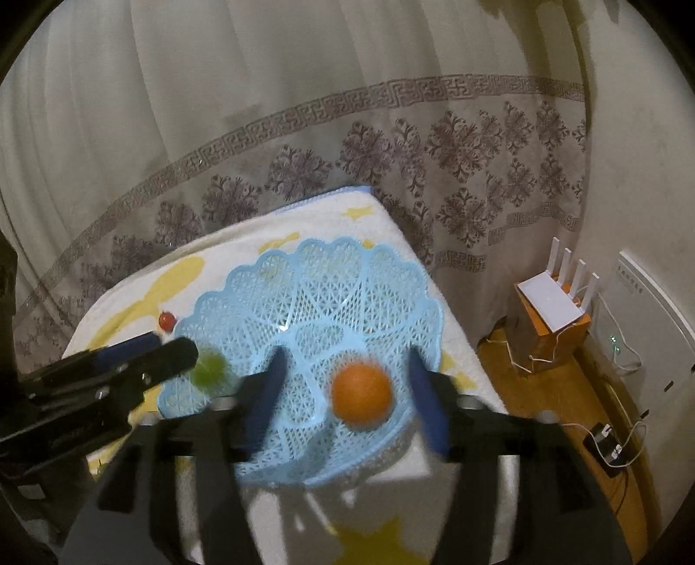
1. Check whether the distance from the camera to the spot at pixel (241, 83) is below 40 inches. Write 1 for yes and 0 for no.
1
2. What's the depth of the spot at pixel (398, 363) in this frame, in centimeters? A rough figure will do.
From the viewpoint of this photo, the spot at pixel (398, 363) is 18 centimeters away.
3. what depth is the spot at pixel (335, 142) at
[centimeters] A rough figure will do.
The range from the camera to the spot at pixel (335, 142) is 48 centimeters.
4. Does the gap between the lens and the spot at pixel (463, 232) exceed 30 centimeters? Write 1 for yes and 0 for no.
1
